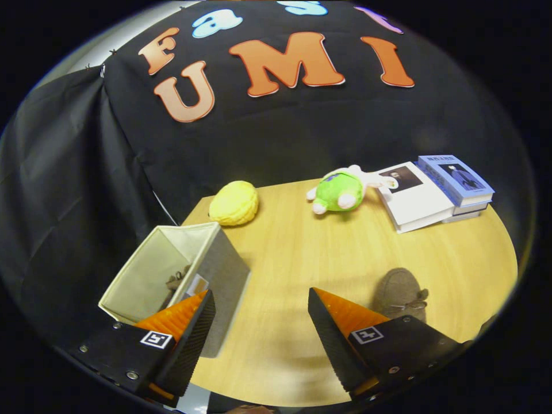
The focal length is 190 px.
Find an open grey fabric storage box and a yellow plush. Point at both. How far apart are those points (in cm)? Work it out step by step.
Open grey fabric storage box: pixel (214, 270), depth ≈ 29.3 cm
Yellow plush: pixel (234, 203), depth ≈ 53.9 cm
Gap in the image plane ≈ 14.3 cm
Depth gap = 53.9 - 29.3 = 24.6 cm
Total distance = √(gap in the image plane² + depth gap²) = √(14.3² + 24.6²) = 28.5 cm
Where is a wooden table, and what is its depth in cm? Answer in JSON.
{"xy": [324, 253], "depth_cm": 39.5}
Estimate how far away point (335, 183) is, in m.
0.424
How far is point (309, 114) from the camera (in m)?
0.568
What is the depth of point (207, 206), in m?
0.789
